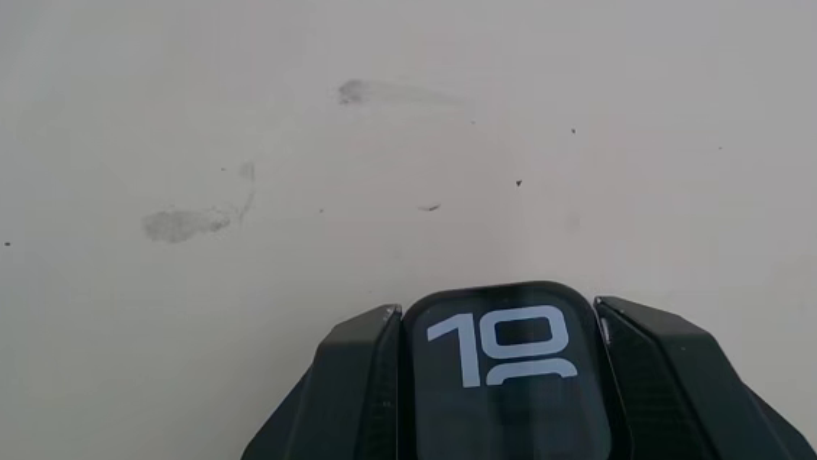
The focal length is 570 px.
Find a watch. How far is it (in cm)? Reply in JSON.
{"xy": [508, 414], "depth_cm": 8.5}
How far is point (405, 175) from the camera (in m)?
0.139
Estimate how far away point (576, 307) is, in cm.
9.6
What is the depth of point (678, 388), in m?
0.068
